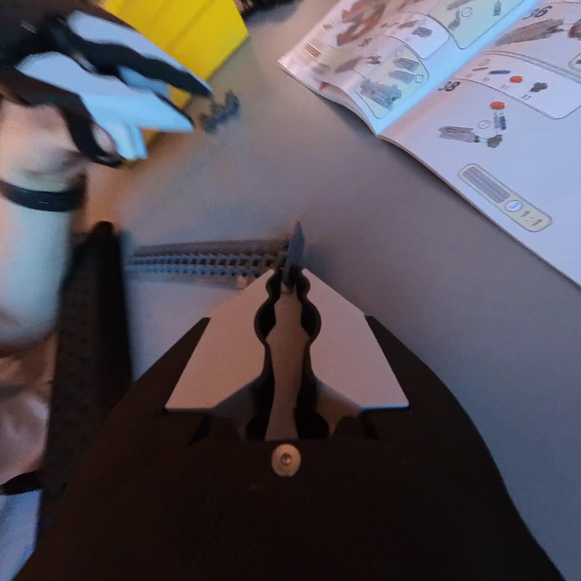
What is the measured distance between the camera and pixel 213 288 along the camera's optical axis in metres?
0.203

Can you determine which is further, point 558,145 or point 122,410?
point 558,145

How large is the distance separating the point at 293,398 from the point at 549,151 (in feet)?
0.582

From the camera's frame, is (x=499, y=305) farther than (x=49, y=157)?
No

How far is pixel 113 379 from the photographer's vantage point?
204 millimetres

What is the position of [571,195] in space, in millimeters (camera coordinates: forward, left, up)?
(107, -123, 42)

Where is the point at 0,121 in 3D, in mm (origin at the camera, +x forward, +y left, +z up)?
(203, 241, 141)

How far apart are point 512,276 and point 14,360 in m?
0.525

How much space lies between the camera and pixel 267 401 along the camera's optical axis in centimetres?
14.6

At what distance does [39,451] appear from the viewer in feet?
0.779

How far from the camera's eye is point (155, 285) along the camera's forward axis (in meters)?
0.246

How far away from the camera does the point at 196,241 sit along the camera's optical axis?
0.236 metres

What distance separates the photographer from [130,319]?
0.247 metres

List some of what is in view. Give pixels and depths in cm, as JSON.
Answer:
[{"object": "long grey studded strip", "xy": [204, 257], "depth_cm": 20.9}, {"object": "yellow box", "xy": [195, 34], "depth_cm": 30.7}, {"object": "grey table", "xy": [361, 220], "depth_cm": 15.6}]

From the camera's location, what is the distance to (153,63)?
178 mm

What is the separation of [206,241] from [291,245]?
108mm

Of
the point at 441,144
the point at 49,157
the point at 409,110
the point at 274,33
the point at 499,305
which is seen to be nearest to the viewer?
the point at 499,305

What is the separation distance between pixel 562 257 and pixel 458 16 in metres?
0.158
